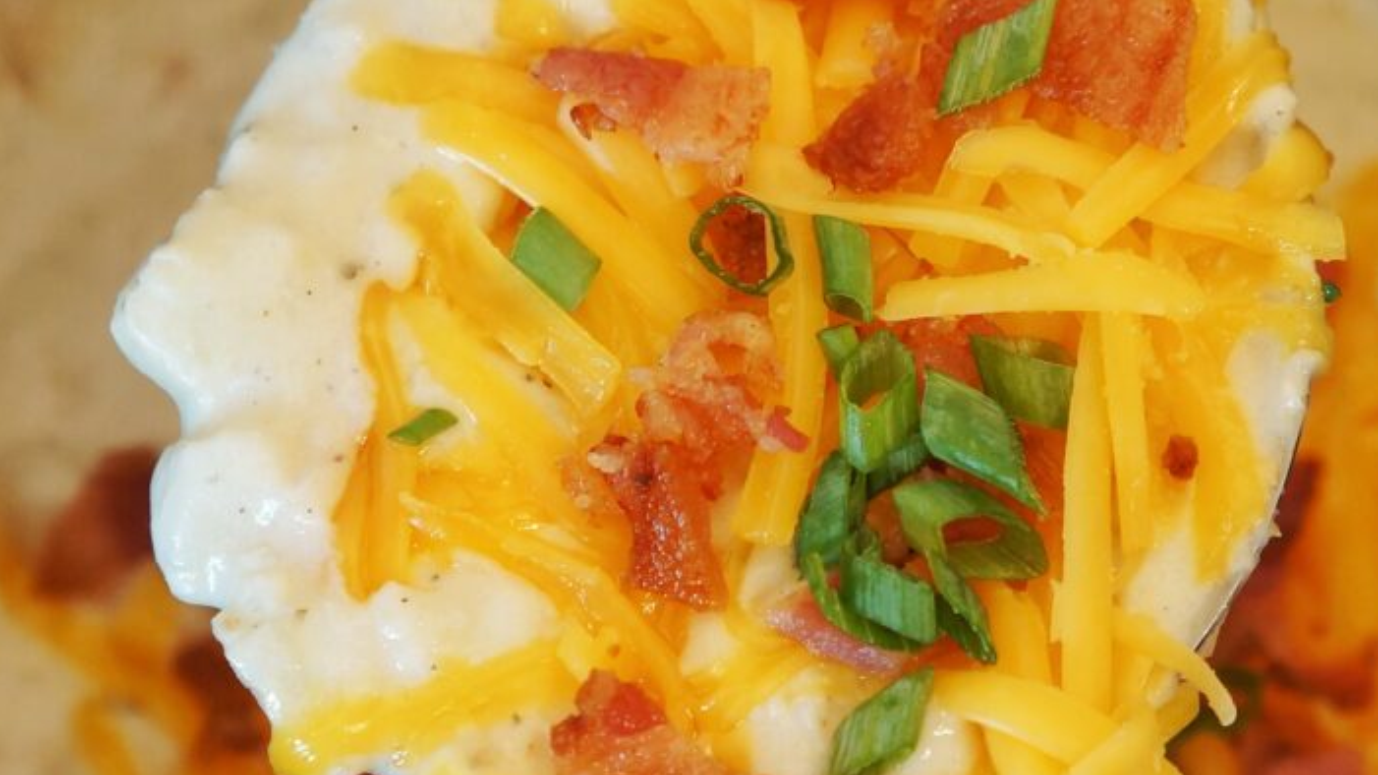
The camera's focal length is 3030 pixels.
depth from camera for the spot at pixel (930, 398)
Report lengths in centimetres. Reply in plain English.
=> The spot at pixel (930, 398) appears at a camera distance of 23.2 centimetres.
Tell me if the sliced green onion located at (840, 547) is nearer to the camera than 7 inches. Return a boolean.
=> False
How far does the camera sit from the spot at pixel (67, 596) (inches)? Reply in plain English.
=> The estimated depth of the spot at pixel (67, 596) from the camera is 12.2 inches.
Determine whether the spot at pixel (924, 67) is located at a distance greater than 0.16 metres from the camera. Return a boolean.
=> True
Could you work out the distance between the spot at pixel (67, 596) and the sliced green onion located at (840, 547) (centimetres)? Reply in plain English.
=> The sliced green onion located at (840, 547) lies at a distance from the spot at pixel (67, 596) of about 10.8 centimetres.
